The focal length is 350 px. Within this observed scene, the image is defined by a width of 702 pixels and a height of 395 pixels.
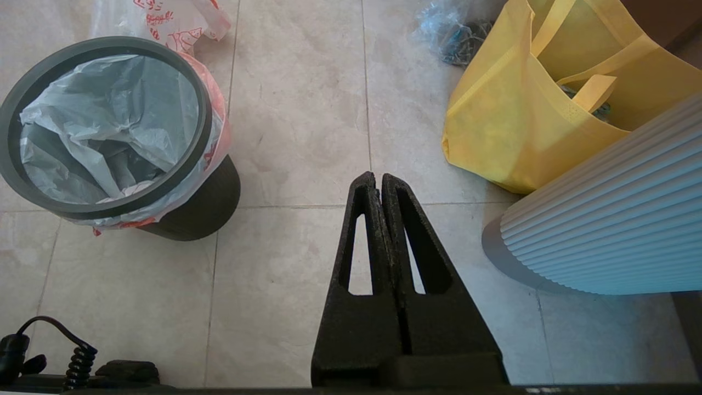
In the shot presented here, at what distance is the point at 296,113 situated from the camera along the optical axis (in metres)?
0.77

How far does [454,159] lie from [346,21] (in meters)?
0.45

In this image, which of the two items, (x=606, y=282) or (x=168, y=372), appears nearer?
(x=606, y=282)

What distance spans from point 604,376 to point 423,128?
57.7cm

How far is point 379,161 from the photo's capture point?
742 mm

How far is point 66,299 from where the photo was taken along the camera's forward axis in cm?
63.6

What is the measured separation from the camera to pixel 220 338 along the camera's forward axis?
24.79 inches

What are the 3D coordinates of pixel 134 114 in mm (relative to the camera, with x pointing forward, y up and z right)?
(543, 129, -336)

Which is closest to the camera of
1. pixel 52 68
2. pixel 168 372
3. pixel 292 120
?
pixel 52 68

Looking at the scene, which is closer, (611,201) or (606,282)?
(611,201)

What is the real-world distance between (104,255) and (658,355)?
1.05 meters

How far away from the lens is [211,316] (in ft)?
2.10

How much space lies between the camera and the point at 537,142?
20.38 inches

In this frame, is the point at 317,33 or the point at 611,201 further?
the point at 317,33

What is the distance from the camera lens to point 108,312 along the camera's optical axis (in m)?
0.63

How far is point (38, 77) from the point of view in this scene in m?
0.46

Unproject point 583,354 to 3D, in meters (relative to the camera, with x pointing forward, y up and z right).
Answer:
(0.638, -0.286, 0.422)

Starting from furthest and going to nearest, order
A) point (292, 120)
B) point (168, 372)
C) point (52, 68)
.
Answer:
point (292, 120)
point (168, 372)
point (52, 68)

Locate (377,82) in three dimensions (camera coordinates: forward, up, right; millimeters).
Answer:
(806, 264, 57)

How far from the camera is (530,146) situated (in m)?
0.55

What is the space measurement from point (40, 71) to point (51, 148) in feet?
0.33

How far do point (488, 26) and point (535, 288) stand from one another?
56.4 cm

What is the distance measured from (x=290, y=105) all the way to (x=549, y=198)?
54.4 centimetres
